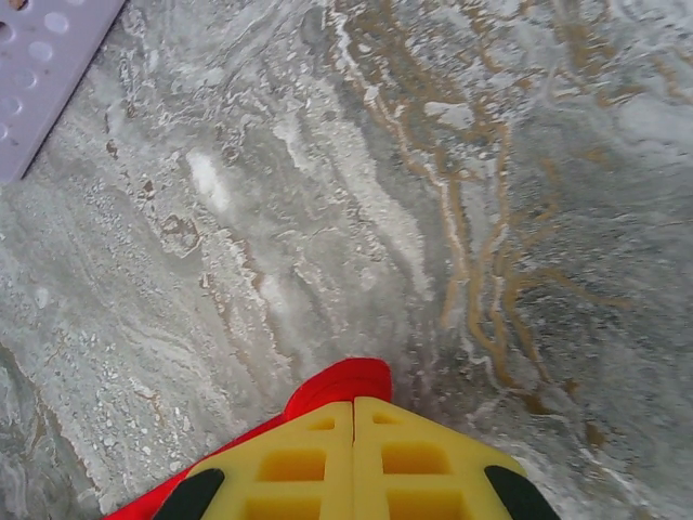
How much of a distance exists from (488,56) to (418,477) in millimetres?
120

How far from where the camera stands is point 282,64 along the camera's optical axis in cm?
16.1

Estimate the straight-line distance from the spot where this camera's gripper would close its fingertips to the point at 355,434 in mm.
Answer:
19

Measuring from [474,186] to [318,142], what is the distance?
58 millimetres

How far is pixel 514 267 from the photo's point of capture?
11.9 centimetres

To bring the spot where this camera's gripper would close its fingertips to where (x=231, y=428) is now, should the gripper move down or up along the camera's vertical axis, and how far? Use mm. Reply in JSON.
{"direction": "down", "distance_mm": 26}

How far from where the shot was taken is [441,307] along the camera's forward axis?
0.13 meters

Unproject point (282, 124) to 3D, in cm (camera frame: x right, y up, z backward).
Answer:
(-2.5, 5.1, -15.8)

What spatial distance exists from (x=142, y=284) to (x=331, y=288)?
9.0 centimetres

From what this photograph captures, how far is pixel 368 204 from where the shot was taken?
14.0cm

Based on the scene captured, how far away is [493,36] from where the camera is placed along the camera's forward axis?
128mm

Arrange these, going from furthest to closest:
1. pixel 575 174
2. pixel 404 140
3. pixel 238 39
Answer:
pixel 238 39, pixel 404 140, pixel 575 174

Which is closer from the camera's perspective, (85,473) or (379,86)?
(379,86)

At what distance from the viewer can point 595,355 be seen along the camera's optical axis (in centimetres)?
10.8

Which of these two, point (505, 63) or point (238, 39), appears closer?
point (505, 63)

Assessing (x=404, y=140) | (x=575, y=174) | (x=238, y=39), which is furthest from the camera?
(x=238, y=39)

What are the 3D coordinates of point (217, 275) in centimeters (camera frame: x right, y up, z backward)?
(-5.0, -0.6, -16.3)

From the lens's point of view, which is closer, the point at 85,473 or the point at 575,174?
the point at 575,174

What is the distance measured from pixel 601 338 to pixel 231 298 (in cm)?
12.1

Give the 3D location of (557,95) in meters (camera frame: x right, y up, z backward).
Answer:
(0.059, 0.047, -0.119)

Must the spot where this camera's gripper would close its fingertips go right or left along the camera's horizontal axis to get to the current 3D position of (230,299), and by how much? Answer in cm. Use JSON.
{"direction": "left", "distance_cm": 4.5}

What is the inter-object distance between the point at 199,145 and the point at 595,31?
0.469 ft

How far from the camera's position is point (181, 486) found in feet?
0.20

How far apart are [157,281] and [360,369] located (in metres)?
0.10

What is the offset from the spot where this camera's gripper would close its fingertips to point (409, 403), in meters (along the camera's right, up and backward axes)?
(0.018, -0.008, -0.034)

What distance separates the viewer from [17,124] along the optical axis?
0.20m

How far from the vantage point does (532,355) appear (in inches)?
4.51
